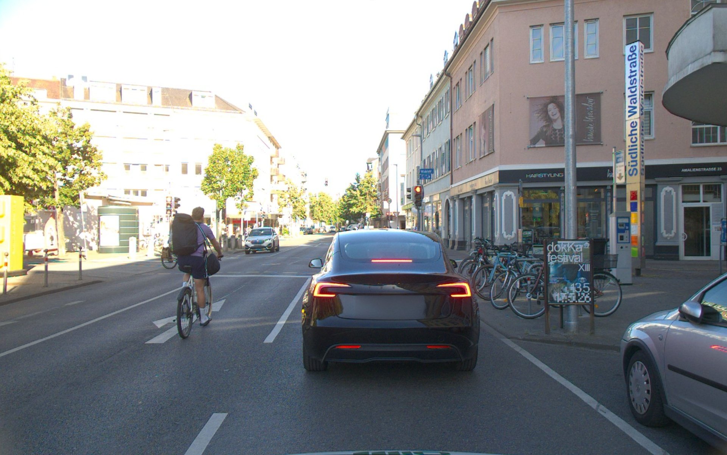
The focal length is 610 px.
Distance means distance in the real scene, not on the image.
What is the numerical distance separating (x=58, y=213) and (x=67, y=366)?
36322 mm

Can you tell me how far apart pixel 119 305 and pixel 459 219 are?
1068 inches

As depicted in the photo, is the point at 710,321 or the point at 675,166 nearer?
the point at 710,321

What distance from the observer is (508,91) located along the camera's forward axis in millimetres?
27319

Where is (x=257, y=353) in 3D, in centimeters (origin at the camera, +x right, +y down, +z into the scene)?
(-136, 150, 741)

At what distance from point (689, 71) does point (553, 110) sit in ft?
57.9

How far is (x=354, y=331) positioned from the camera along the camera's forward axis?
18.7ft

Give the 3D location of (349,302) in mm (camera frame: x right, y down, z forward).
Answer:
(-185, 699, 5727)

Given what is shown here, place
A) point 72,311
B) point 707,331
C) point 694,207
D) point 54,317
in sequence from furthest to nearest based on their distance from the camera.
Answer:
point 694,207
point 72,311
point 54,317
point 707,331

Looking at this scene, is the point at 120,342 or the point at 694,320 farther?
the point at 120,342

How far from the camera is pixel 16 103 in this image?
1991 cm

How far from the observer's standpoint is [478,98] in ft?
105

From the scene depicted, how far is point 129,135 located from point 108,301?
7101 centimetres

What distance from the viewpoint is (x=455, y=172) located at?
38.7 metres

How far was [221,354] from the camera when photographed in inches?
289

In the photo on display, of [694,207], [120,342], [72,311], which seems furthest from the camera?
[694,207]

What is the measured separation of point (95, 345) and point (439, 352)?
4.81 m

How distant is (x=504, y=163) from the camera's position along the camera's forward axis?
2738 cm

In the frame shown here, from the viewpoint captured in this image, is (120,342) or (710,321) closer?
(710,321)

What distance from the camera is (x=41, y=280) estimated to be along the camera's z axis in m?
18.5

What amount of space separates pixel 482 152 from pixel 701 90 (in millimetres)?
19988

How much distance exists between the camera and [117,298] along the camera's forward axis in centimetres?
1389

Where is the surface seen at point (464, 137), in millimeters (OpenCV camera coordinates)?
(5536, -4792, 35685)
